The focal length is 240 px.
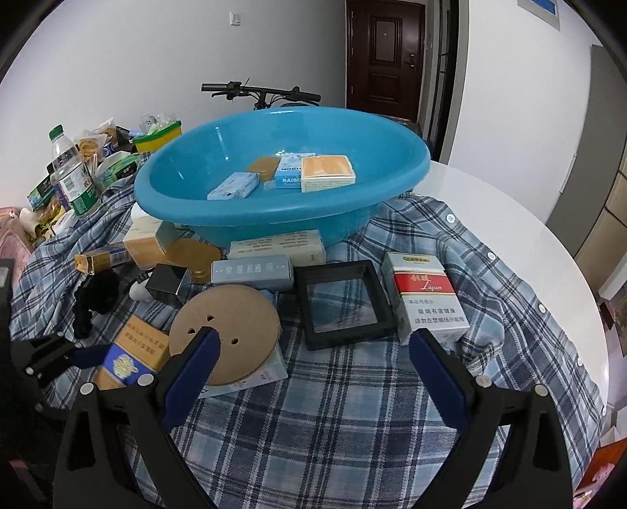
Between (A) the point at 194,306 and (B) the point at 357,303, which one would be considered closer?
(A) the point at 194,306

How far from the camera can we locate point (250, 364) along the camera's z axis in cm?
12.9

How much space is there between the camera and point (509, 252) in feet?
0.822

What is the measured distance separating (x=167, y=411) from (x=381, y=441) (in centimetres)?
14.0

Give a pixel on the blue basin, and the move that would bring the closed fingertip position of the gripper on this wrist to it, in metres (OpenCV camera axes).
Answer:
[281, 211], offset (-0.019, -0.066, 0.011)

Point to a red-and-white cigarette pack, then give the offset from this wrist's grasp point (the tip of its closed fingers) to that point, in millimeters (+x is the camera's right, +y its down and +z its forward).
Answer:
[424,302], offset (86, -5, 41)

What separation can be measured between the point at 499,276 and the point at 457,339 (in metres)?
0.124

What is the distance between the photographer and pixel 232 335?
14.2 cm

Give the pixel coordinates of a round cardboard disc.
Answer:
[225, 332]

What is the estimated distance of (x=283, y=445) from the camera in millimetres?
128

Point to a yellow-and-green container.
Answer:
(156, 137)

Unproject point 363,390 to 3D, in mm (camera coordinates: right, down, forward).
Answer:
(37, 93, 153)

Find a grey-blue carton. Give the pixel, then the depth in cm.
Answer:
[253,272], 17.8 cm

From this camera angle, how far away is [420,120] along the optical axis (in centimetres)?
296.2

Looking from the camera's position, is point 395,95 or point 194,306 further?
point 395,95

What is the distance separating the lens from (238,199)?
0.472 feet

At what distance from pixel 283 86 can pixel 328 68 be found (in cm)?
136.8

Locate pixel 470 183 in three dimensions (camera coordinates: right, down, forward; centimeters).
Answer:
(31.0, -15.5, 38.2)

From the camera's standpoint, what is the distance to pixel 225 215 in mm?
139

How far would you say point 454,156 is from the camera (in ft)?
4.012

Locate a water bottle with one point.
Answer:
(72, 176)

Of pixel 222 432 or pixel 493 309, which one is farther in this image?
pixel 493 309

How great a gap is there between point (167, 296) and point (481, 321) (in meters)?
0.274
